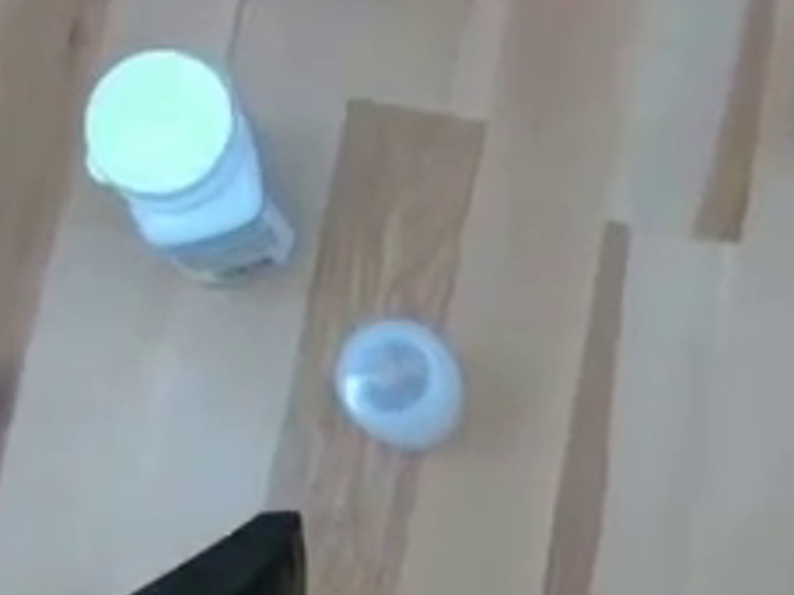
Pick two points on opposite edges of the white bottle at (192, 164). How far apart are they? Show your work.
Actual size ≈ 3.7 cm
Opposite edges: (120, 193), (253, 140)
Size in pixels = √((253 − 120)² + (193 − 140)²) = 143 px
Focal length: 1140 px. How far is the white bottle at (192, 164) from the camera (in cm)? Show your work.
Distance from the camera = focal length × actual size ÷ size in pixels = 1140 × 3.7 ÷ 143 = 29.5 cm
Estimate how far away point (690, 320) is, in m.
0.364
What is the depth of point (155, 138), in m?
0.290
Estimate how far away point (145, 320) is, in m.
0.371
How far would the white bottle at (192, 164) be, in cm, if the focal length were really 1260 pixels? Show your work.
Distance from the camera = focal length × actual size ÷ size in pixels = 1260 × 3.7 ÷ 143 = 32.6 cm
